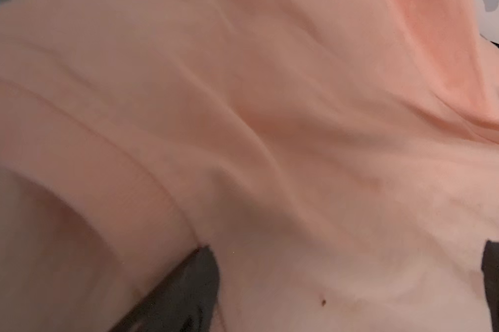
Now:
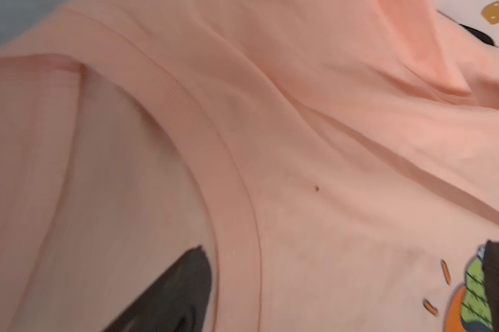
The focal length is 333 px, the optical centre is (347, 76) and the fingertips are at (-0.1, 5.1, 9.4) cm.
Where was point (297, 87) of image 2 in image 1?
[314, 135]
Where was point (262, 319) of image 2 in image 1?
out of view
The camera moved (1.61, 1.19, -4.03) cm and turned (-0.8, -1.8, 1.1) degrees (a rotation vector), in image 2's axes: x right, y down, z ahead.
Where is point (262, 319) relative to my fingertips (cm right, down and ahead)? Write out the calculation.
Match in image 1: out of view, so can't triangulate
Estimated depth ≈ 13.7 cm
Right of the camera ≈ -3.5 cm
Down from the camera ≈ 9.3 cm
From the fingertips = (right, down, depth) - fingertips = (-3.5, 9.3, 13.7) - (-0.1, 5.1, 9.4) = (-3.4, 4.2, 4.3) cm
Between the fingers? no
